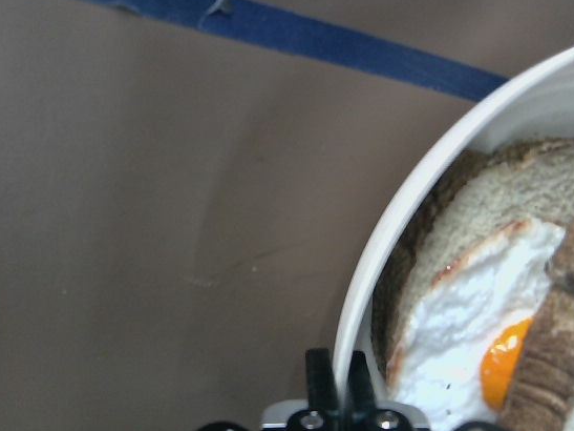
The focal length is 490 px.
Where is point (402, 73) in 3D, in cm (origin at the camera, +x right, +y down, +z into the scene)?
(3.5, -4.3, 14.5)

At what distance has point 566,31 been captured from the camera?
0.530 ft

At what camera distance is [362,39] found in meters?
0.14

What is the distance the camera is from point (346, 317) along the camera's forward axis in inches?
5.80

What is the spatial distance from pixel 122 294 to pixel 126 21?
2.83 inches

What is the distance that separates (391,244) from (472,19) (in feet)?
0.24

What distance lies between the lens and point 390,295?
15.4cm

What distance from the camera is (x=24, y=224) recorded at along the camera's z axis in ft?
0.40

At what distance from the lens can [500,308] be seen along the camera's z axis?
154 millimetres

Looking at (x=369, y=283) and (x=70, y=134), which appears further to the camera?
(x=369, y=283)

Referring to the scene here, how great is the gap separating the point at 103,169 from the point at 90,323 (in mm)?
44

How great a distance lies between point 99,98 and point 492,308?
130 mm

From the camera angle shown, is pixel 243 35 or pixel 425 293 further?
pixel 425 293

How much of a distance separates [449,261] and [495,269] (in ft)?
0.05

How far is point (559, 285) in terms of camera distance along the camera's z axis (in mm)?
130

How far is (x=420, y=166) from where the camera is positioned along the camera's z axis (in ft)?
0.50

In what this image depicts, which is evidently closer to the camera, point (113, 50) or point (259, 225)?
point (113, 50)

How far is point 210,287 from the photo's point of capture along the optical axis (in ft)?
0.48

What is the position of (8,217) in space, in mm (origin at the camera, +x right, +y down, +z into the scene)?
(-68, 0, 120)

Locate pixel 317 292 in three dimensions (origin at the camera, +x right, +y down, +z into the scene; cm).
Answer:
(1.0, 2.5, 16.1)

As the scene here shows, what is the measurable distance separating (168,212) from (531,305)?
11.8 centimetres
